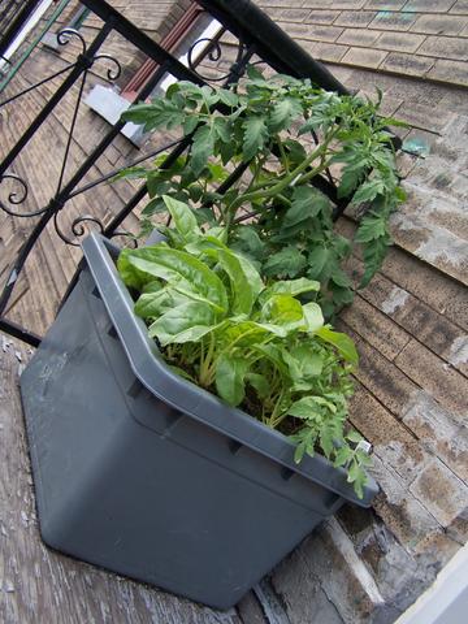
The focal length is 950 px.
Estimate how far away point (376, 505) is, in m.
1.564
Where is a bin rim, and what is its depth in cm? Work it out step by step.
Pixel: (196, 394)
Edge pixels: (82, 248), (368, 506)
Size in the image = sqrt((368 - 82)^2 + (506 - 248)^2) = 385 px
Physical size ≈ 57.3 cm
Depth = focal length * physical size / size in the image = 950 * 57.3 / 385 = 141.4 cm
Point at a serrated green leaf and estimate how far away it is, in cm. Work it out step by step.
Pixel: (202, 148)
Edge pixels: (195, 174), (207, 124)
Size in the image = sqrt((207 - 195)^2 + (174 - 124)^2) = 51 px
Physical size ≈ 9.5 cm
Depth = focal length * physical size / size in the image = 950 * 9.5 / 51 = 177.0 cm
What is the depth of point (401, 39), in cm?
218.7
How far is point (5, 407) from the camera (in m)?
1.735
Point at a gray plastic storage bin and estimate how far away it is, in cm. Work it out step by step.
Pixel: (159, 456)
Edge pixels: (44, 342), (271, 568)
Size in the image = sqrt((271 - 44)^2 + (568 - 342)^2) = 320 px
Physical size ≈ 50.1 cm
Depth = focal length * physical size / size in the image = 950 * 50.1 / 320 = 148.7 cm
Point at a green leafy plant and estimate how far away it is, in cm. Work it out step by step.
Pixel: (248, 337)
Edge pixels: (152, 246), (368, 459)
Size in the image = sqrt((368 - 152)^2 + (459 - 246)^2) = 303 px
Physical size ≈ 46.8 cm
Depth = focal length * physical size / size in the image = 950 * 46.8 / 303 = 146.7 cm
